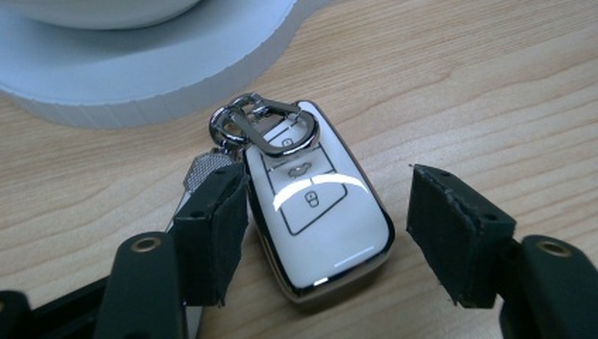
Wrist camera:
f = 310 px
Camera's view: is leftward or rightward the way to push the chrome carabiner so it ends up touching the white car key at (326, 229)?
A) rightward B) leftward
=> A
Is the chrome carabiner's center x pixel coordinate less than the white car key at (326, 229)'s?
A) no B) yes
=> B
